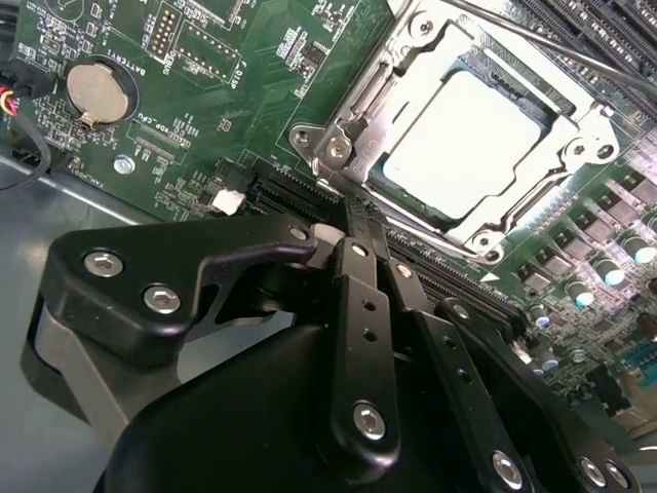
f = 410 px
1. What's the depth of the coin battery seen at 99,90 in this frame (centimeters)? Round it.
Approximately 13 cm.
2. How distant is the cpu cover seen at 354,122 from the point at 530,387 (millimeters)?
Approximately 94 mm.
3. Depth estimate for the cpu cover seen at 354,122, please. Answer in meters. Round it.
Approximately 0.14 m.
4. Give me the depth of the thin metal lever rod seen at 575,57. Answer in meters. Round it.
Approximately 0.13 m.
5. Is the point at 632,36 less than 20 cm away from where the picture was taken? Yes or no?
Yes.
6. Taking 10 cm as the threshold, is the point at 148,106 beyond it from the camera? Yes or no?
Yes.
